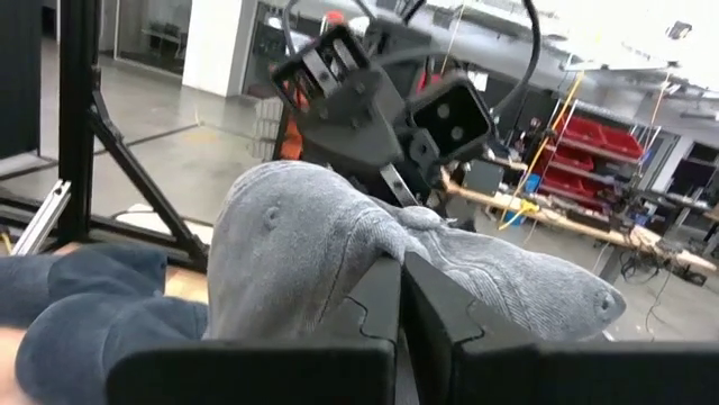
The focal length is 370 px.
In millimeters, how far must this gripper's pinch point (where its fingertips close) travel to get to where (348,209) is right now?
22

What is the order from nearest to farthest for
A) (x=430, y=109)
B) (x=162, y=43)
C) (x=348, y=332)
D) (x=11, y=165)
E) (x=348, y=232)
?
1. (x=348, y=332)
2. (x=348, y=232)
3. (x=430, y=109)
4. (x=11, y=165)
5. (x=162, y=43)

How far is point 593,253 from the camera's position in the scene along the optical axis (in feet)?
13.334

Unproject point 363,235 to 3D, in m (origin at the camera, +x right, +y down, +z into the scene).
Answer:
(0.001, 0.009, 0.103)

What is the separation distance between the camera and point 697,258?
230.5cm

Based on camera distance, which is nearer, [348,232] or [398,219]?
[348,232]

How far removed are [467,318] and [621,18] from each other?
17.472 ft

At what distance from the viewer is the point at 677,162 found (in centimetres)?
460.9

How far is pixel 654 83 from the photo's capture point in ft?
14.807

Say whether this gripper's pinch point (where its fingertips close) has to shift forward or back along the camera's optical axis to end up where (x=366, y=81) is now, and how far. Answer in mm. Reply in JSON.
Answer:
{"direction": "forward", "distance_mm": 94}

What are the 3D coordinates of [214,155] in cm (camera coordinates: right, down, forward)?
(-156.4, -52.1, 384.7)

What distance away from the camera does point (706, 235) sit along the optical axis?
460.4 centimetres

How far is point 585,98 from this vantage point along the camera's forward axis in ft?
15.471

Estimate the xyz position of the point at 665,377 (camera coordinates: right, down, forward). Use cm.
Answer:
(2.9, 1.6, 3.4)

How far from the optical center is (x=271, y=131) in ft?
9.197

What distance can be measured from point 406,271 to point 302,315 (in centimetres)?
3.7

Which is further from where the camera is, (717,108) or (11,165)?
(717,108)

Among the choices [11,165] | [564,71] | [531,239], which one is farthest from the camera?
[564,71]

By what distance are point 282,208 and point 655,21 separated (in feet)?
17.767

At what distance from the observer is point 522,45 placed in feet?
15.483

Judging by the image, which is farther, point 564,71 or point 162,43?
point 162,43

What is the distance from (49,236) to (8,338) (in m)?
0.225

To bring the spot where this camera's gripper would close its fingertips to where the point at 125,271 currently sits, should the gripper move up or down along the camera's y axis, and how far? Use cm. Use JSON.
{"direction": "down", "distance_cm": 7.9}

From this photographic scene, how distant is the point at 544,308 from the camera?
0.107 m

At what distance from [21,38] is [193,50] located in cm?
329.1

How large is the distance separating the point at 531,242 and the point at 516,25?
283.2 centimetres

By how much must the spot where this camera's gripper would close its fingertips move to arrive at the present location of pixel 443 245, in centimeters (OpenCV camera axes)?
(1.8, -0.4, 1.6)
